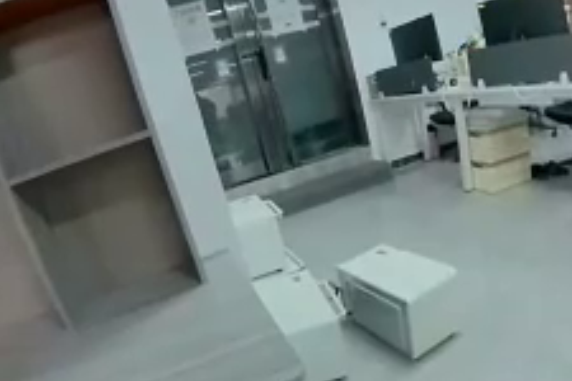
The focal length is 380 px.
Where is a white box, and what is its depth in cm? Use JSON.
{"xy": [408, 300], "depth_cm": 121.2}
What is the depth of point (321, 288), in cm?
145.9
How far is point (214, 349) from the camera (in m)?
0.464
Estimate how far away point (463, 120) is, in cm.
259.6
